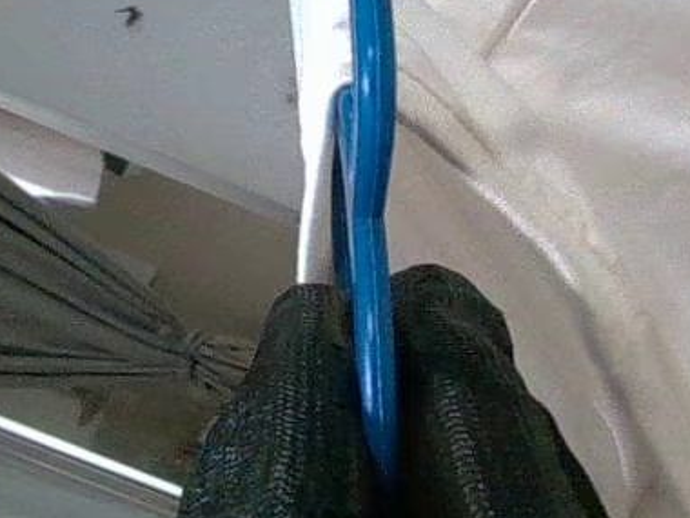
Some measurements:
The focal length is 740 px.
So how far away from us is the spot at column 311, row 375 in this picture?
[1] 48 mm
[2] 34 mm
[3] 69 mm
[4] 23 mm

3

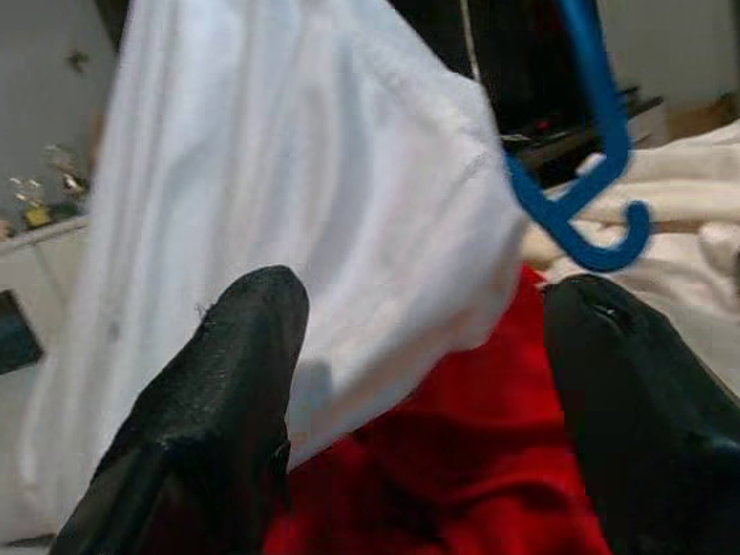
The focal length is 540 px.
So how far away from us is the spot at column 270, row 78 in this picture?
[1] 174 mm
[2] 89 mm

1

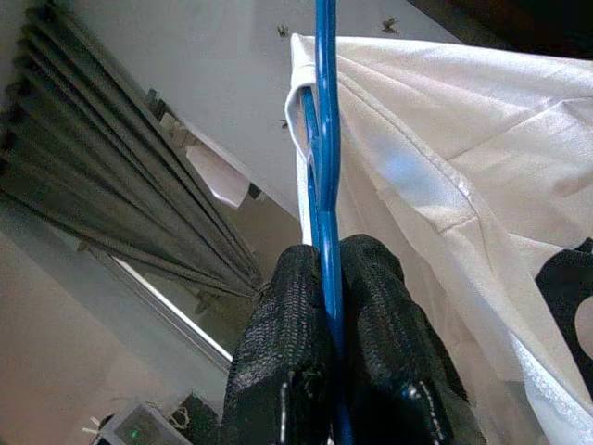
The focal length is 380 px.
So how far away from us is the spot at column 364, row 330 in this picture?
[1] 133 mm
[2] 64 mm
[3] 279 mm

2

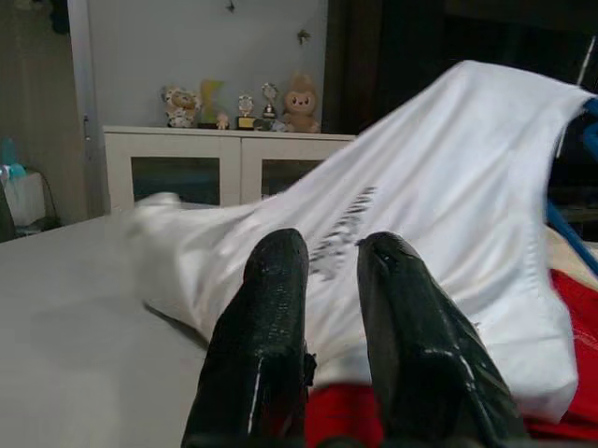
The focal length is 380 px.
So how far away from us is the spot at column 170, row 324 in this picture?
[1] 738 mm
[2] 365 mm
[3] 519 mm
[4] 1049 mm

2

